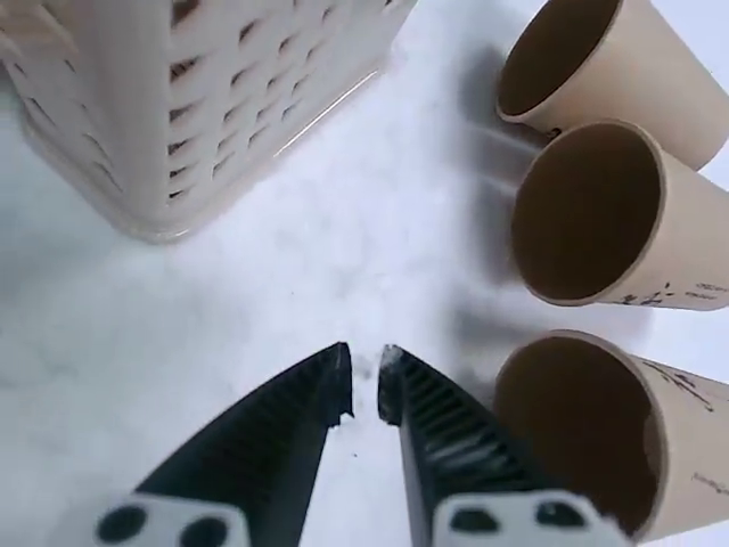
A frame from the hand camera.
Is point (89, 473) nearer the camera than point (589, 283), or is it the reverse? point (89, 473)
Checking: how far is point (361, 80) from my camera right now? around 0.228 m
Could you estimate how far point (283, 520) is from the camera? around 0.088 m
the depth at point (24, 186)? around 0.175 m
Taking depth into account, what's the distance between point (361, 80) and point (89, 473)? around 0.182 m
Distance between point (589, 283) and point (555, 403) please around 0.052 m
